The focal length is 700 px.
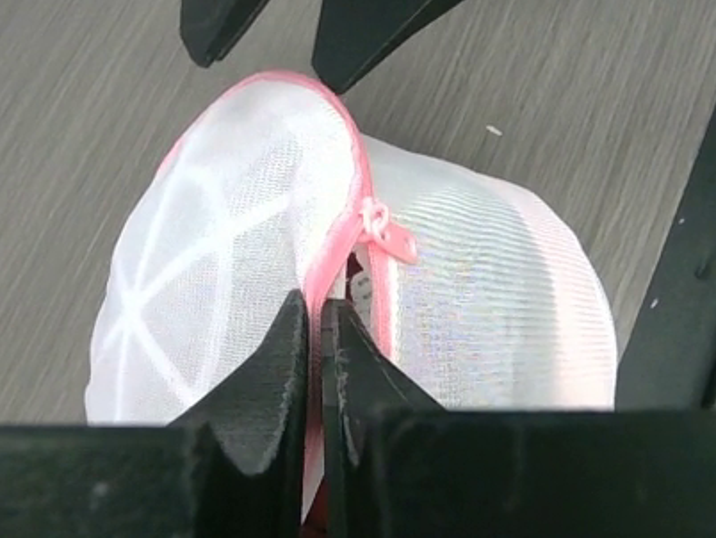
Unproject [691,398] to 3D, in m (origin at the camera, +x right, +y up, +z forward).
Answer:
(0.149, -0.057, 0.319)

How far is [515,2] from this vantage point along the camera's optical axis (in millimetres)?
384

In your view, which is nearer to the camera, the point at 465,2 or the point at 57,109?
the point at 465,2

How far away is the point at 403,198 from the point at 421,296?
2.7 centimetres

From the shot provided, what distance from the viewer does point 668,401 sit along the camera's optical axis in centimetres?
31.9

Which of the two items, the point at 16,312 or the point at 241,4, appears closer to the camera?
the point at 241,4

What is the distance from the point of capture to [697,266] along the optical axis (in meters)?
0.335

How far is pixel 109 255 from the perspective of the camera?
1.286 feet

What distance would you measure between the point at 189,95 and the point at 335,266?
300 mm

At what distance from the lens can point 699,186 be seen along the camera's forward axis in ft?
1.127

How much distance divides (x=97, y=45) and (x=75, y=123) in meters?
0.057

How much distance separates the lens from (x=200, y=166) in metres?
0.192

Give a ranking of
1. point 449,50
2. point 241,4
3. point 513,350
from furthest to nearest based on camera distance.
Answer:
1. point 449,50
2. point 513,350
3. point 241,4

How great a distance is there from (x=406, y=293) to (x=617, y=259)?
0.654ft

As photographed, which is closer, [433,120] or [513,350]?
[513,350]

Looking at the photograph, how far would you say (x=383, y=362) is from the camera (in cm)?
10.4

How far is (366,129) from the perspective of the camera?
0.380 m

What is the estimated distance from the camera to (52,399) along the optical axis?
1.227ft

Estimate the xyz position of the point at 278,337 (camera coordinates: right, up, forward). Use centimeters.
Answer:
(-1.3, -1.1, 11.6)

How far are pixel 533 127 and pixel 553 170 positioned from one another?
0.026 metres

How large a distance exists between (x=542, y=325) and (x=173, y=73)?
29.6 cm

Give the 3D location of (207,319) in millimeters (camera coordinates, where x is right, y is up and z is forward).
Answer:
(-37, -12, 174)

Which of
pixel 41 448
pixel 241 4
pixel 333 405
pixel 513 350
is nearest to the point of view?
pixel 41 448
